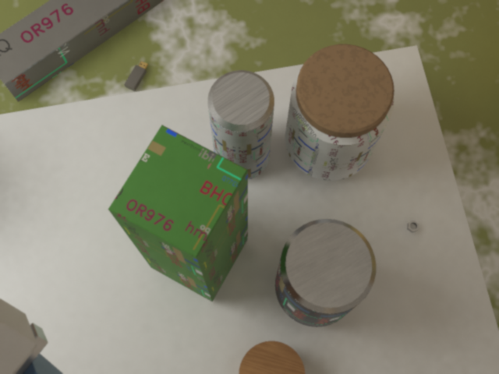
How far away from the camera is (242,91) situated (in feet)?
1.768

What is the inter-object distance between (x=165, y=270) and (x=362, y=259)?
0.566ft

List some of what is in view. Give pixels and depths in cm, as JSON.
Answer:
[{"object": "jar", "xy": [337, 111], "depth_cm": 54.8}, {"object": "can", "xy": [324, 272], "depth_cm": 52.1}]

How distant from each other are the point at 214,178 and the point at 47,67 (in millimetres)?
308

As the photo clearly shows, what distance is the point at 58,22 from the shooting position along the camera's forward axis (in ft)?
2.176

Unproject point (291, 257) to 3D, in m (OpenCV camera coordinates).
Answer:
(0.032, 0.054, 0.524)

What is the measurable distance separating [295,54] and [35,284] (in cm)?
33.8

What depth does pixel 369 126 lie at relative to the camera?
21.45 inches

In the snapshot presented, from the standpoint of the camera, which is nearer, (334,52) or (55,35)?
(334,52)

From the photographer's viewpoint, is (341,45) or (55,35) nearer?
(341,45)

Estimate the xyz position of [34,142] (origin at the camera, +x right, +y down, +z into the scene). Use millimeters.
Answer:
(-210, -43, 668)

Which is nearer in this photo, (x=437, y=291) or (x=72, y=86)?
(x=437, y=291)

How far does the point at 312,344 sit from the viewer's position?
613mm

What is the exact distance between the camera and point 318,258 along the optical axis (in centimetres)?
52.4

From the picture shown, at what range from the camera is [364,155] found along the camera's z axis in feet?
1.989

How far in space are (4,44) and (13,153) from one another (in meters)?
0.105

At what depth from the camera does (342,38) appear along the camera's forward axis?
705 millimetres

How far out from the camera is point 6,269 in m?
0.632
